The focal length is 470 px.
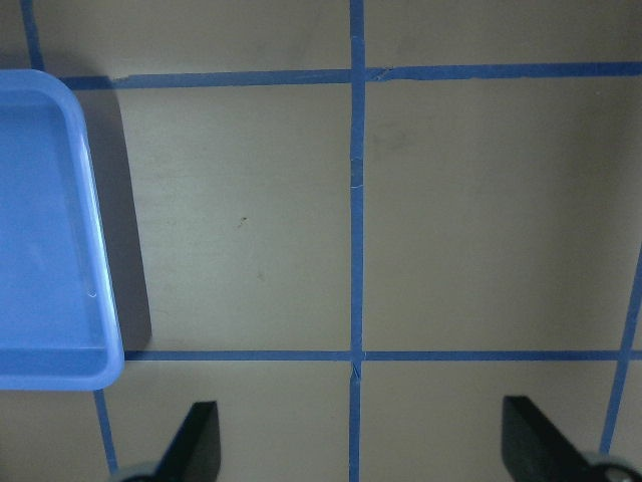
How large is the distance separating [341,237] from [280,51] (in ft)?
0.499

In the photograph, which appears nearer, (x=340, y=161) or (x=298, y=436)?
(x=340, y=161)

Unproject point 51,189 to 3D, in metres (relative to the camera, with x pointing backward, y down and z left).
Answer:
(-0.385, -0.043, 0.224)

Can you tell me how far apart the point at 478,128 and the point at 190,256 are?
0.258 meters

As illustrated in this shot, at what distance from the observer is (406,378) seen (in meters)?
0.430

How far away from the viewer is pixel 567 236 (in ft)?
1.259

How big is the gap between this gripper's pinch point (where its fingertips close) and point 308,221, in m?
0.240

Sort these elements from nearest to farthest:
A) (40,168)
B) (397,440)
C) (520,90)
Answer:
(520,90)
(40,168)
(397,440)

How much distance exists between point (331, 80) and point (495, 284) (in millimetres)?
217

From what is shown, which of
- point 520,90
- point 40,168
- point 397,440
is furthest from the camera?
point 397,440

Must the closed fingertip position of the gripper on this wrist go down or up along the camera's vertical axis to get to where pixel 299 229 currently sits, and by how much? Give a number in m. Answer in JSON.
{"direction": "up", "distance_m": 0.067}

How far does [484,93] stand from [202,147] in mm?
221

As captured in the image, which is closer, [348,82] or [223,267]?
[348,82]

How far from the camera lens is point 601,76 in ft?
1.132

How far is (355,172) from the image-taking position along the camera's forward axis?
373 millimetres

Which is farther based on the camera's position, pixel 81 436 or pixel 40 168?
pixel 81 436

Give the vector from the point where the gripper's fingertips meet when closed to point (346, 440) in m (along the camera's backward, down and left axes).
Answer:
(-0.294, 0.136, -0.011)

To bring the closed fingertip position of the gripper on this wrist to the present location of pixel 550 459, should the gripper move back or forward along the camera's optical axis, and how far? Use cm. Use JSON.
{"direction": "back", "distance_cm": 4.6}

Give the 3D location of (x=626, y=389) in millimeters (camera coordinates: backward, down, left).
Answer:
(-426, 136, -279)

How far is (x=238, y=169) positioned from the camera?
0.376 metres

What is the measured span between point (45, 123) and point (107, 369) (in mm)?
210

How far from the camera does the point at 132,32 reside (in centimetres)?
34.7

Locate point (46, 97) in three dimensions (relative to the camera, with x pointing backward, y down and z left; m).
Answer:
(-0.333, -0.103, 0.198)

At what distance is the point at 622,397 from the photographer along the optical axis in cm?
42.9

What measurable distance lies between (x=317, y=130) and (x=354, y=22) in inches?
3.20

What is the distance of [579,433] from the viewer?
0.443 metres

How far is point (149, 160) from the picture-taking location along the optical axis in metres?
0.376
